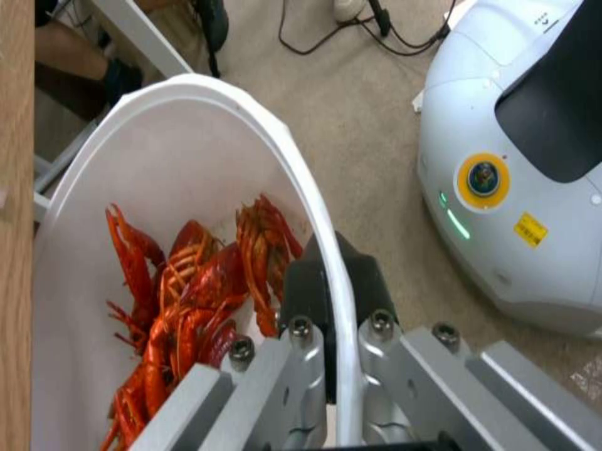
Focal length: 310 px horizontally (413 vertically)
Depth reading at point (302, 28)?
1195mm.
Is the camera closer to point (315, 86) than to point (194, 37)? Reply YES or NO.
YES.
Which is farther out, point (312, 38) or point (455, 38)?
Point (312, 38).
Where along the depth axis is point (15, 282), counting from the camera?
127mm.
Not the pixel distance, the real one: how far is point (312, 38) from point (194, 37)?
622mm.
